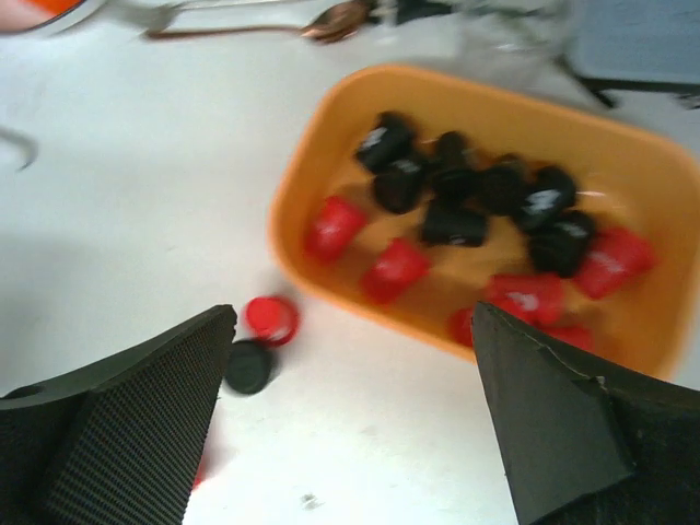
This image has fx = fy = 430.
Query: Determine the axial distance between the fingertips and the shallow orange plastic basket at x=638, y=181.
Result: 5.4 in
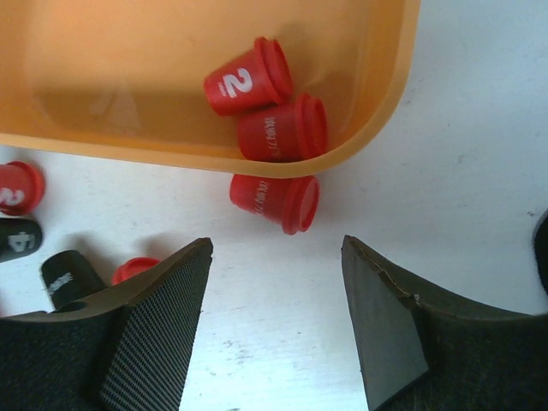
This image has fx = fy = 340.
Query: Determine the axial distance between the fingertips and the small black tapered plastic capsule at x=21, y=235.
Result: 1.5 in
